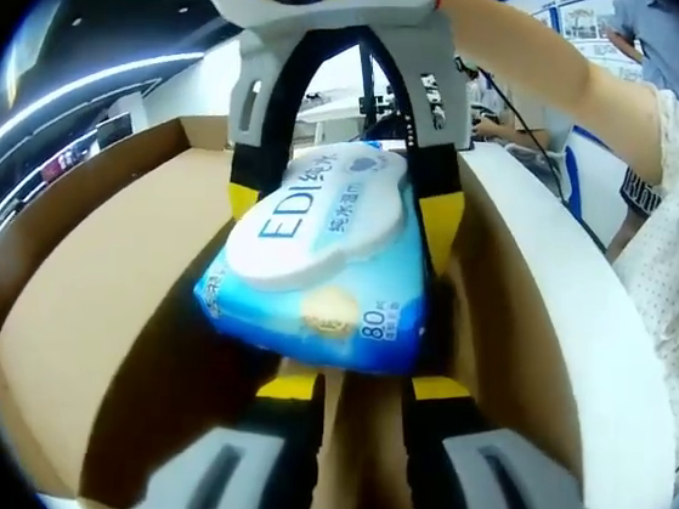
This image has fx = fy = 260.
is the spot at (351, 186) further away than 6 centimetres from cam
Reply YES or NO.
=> YES
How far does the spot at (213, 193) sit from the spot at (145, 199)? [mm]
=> Best guess: 59 millimetres.
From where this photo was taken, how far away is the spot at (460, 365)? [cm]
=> That's 13.6 centimetres.
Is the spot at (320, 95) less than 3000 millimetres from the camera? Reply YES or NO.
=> NO
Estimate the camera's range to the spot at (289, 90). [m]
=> Roughly 0.110 metres from the viewpoint.
